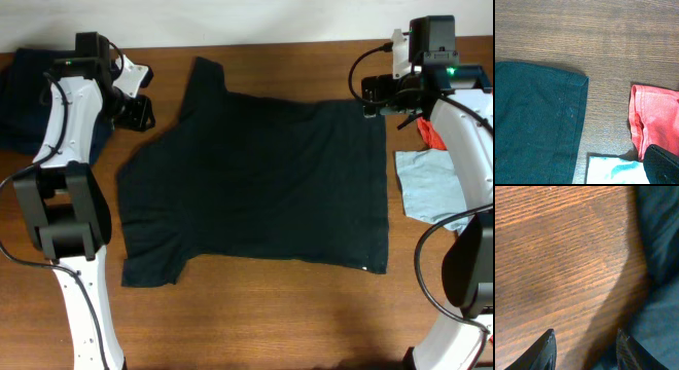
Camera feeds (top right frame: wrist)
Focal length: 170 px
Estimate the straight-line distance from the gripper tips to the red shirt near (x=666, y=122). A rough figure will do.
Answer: around 23 centimeters
